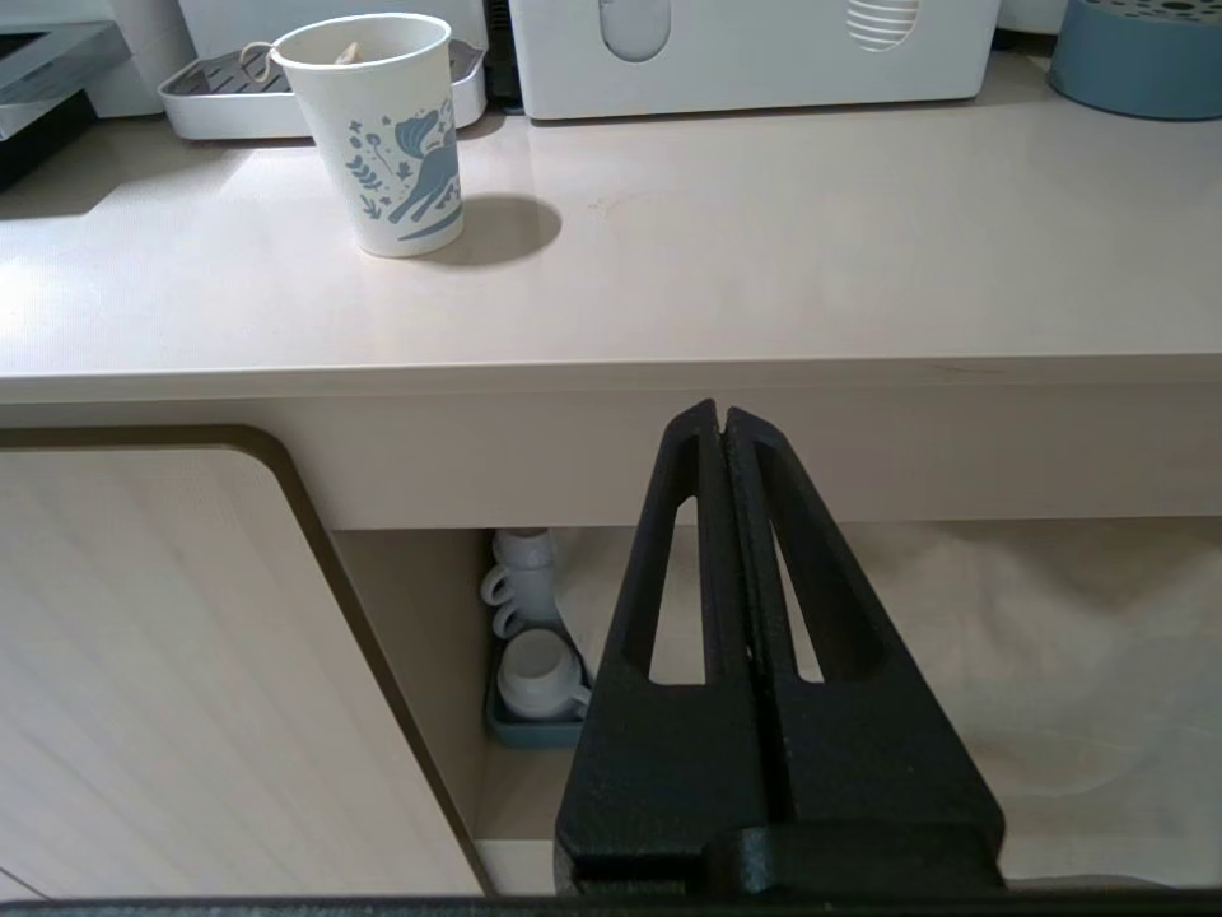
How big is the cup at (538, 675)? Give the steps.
True size ≈ 7.9 cm
Edge pixels: (523, 632), (553, 718)
Size in pixels = sqrt((553 - 523)^2 + (718 - 632)^2) = 91 px
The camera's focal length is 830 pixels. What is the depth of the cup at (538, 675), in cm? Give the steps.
Distance = focal length * true size / size in pixels = 830 * 7.9 / 91 = 72.1 cm
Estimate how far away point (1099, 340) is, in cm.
33.4
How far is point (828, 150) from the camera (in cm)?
47.2
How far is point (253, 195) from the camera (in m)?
0.454
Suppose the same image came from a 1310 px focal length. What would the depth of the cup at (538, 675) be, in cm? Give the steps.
Distance = focal length * true size / size in pixels = 1310 * 7.9 / 91 = 113.7 cm
